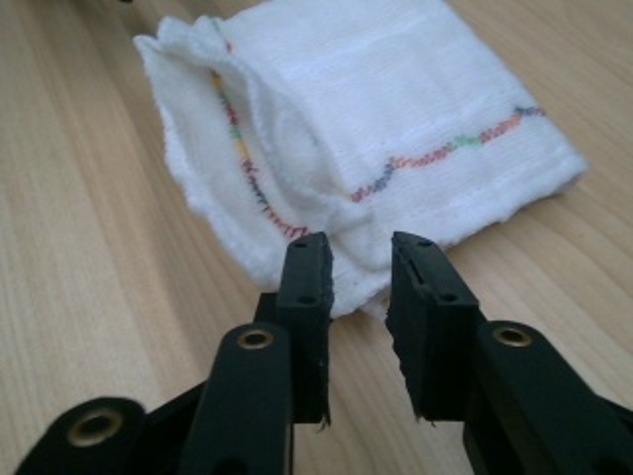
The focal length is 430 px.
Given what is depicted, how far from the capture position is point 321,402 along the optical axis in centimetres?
7.5

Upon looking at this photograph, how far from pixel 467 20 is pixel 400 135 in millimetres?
127

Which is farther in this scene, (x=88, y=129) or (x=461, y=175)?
(x=88, y=129)

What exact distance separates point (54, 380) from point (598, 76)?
268 mm

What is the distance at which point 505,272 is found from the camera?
0.503 ft

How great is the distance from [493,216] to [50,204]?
16.0 cm

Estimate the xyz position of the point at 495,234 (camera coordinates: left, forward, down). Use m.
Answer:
(-0.068, 0.162, -0.001)

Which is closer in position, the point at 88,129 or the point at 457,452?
the point at 457,452

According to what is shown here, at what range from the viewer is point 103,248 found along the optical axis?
0.15 m

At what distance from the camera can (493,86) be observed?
0.16m

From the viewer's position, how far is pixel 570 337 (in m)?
0.14

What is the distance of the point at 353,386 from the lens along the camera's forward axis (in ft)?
0.43

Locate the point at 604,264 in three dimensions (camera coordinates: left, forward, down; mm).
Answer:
(-107, 157, 10)

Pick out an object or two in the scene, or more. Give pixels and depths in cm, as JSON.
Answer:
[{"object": "cloth", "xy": [370, 109], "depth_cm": 15.9}]

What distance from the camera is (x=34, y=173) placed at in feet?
0.55

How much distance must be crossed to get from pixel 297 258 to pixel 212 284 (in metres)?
0.07

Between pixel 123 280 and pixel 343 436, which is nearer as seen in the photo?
pixel 343 436

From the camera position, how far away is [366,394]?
130 mm
